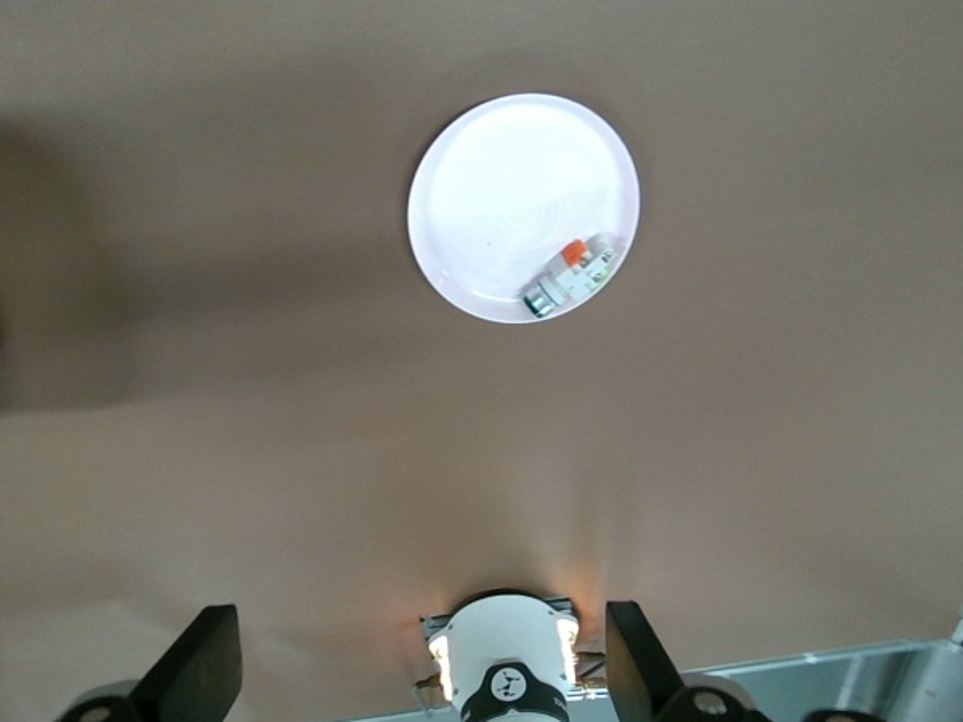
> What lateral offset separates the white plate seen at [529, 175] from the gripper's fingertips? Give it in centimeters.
6.7 cm right
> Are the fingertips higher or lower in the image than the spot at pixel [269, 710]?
higher
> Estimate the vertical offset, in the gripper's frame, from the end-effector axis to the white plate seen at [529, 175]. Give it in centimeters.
18.9 cm up
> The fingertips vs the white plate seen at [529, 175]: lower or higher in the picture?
lower
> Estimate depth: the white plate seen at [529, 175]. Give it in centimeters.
49.4 cm
